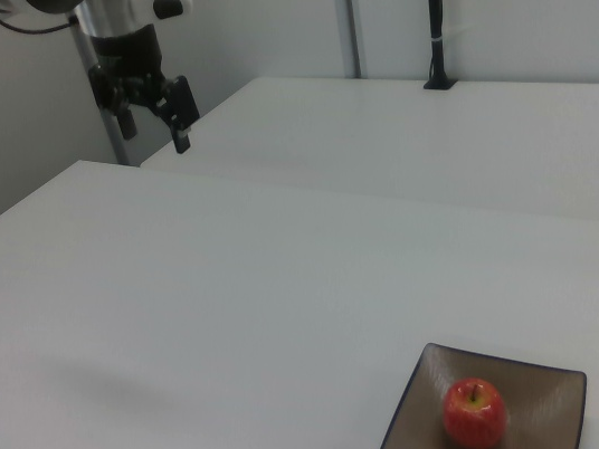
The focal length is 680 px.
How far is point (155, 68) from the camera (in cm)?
81.4
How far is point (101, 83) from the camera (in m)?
0.87
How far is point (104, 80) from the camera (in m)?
0.87
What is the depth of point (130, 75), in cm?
79.9
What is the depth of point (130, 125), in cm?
91.4
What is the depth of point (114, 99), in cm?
86.5
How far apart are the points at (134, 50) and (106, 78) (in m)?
0.10
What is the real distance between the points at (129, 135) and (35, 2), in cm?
28.4
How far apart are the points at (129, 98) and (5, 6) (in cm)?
20.7
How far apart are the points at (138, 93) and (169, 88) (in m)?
0.05
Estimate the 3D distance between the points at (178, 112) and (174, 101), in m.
0.01
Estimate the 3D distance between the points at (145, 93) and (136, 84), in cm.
1.6
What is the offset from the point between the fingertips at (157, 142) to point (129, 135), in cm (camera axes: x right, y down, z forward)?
-4.1, -1.1, 1.3
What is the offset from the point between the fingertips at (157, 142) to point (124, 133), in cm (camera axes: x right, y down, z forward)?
-4.5, -1.3, 0.6
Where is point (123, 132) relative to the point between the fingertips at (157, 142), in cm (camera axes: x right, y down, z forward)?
-4.6, -1.4, 0.6
